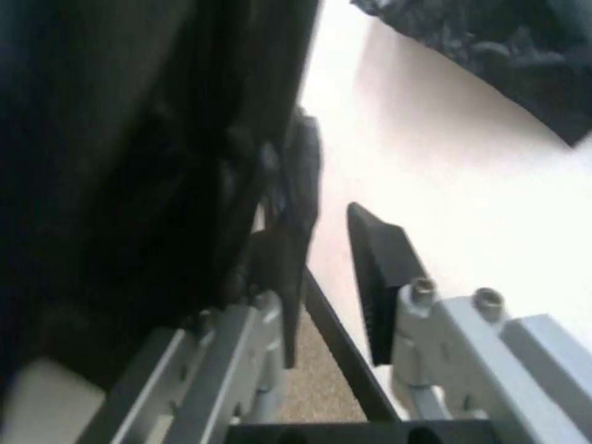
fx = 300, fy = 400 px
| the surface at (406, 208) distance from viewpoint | 0.427 meters. |
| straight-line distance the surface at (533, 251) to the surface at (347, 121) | 0.296 meters. |
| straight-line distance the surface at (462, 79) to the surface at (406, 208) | 0.141 meters. |
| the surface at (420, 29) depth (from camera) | 0.317 meters. |
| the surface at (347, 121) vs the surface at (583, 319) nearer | The surface at (583, 319). |
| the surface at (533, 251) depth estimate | 0.308 meters. |
